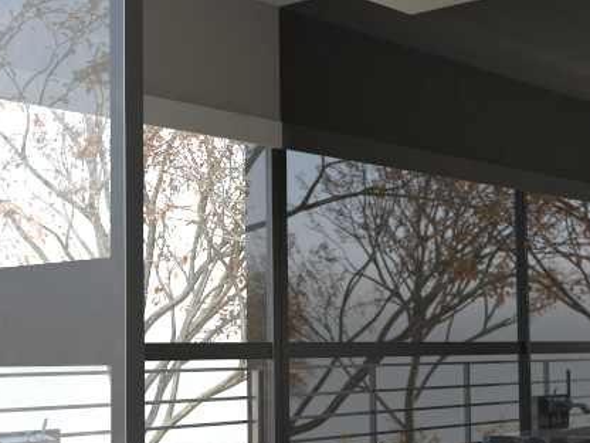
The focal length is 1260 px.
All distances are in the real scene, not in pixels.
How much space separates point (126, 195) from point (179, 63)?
5.67 m

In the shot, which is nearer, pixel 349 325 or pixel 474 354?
pixel 474 354

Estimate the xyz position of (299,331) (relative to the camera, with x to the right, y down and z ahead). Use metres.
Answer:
(0.03, 0.61, 7.02)

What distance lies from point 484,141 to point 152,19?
1812 millimetres

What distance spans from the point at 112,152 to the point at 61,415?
1524 millimetres

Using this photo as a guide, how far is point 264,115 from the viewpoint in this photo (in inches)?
281

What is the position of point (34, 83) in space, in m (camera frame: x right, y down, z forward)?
(-0.65, -0.34, 3.25)

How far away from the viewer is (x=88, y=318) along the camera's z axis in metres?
1.13

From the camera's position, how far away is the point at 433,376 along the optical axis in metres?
6.38

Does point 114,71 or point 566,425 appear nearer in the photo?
point 114,71

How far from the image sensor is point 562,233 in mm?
5930

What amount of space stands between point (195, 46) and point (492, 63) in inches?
63.1

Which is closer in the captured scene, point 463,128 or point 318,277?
point 463,128

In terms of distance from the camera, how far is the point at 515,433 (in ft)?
19.8

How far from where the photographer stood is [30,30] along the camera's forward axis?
345cm

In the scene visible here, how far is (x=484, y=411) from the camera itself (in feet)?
20.2

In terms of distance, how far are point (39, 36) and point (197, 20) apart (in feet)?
11.2

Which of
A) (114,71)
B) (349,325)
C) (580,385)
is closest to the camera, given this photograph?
(114,71)

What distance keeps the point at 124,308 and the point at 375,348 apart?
562 centimetres

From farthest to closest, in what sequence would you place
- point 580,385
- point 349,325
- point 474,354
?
point 349,325 > point 474,354 > point 580,385

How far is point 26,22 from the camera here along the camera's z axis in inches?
135

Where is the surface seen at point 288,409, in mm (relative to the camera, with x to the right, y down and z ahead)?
(-35, 1053, 7035)

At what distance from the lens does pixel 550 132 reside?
19.7 ft
